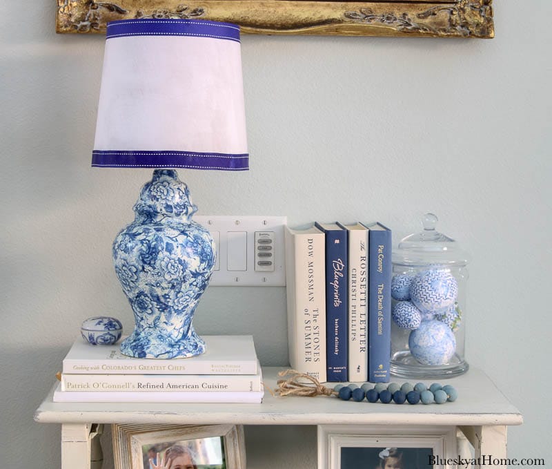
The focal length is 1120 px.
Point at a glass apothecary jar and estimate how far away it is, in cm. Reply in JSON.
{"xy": [429, 304], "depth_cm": 175.0}
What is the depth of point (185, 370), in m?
1.64
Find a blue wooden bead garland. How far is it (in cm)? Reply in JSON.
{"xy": [366, 390], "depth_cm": 166.9}
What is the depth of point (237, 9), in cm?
180.7
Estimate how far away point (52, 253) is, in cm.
187.2
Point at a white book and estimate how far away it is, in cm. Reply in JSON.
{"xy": [156, 397], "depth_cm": 163.3}
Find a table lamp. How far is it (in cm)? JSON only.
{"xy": [166, 135], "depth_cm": 157.2}
